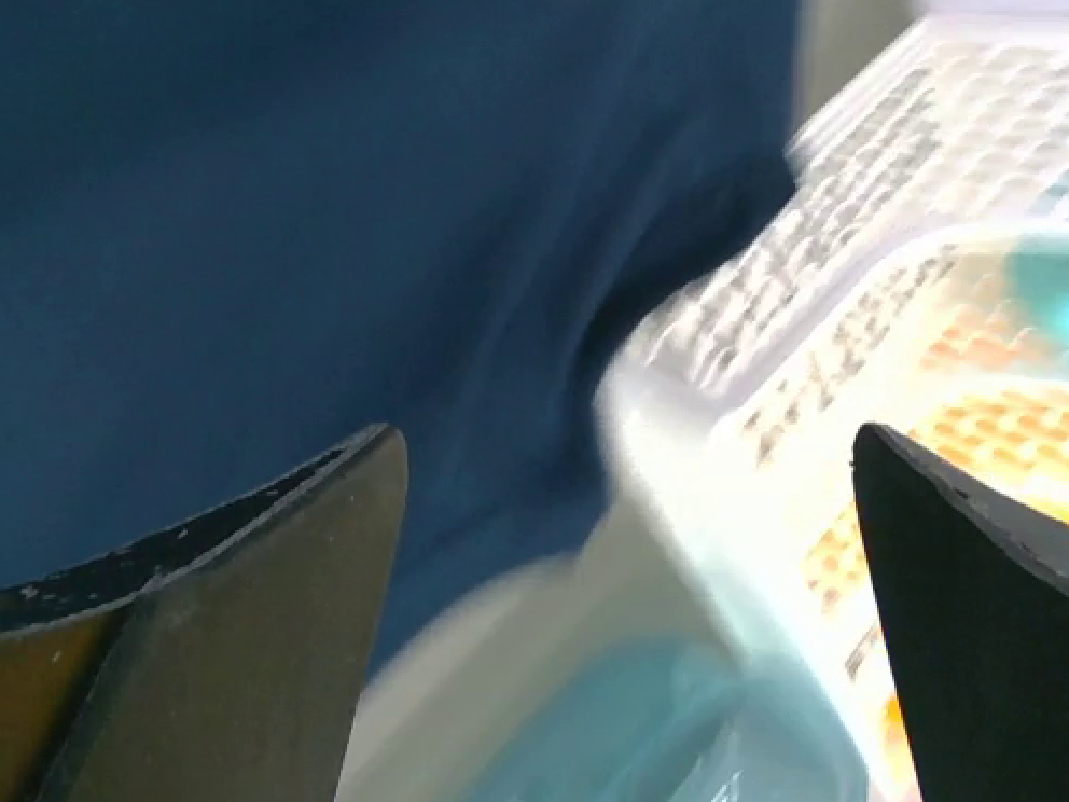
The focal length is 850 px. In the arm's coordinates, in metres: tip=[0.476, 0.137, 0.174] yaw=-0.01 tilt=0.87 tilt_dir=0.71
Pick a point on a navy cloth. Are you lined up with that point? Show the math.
Navy cloth: pixel (363, 104)
Where the gripper would land if it went straight down: (304, 266)
Error right in the image ≈ 0.023 m
Error up in the image ≈ 0.046 m
Image right, in the arm's axes = (cos(yaw), sin(yaw)) = (cos(-0.01), sin(-0.01)) = (1.000, -0.010)
Image up, in the arm's axes = (-sin(yaw), cos(yaw)) = (0.010, 1.000)
Move = error right × image right + error up × image up = 0.023 × (1.000, -0.010) + 0.046 × (0.010, 1.000) = (0.023, 0.046) m
Target = tip + move = (0.476, 0.137) + (0.023, 0.046) = (0.499, 0.183) m
Distance to move = √(0.023² + 0.046²) = 0.051 m
Lined up (within 0.02 m)? 0.051 ≥ 0.02, so no
